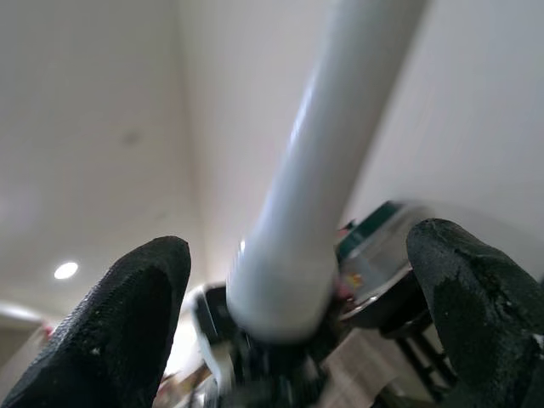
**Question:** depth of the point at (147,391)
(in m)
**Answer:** 0.070 meters.

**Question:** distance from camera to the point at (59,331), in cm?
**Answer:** 6.3 centimeters.

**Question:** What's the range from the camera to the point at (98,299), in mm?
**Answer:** 68 millimeters.

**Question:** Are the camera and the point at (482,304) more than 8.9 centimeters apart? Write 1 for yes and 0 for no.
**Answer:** 0

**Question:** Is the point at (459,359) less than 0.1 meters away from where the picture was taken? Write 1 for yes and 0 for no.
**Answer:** 1

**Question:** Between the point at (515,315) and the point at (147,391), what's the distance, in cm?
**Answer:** 7.1 centimeters.

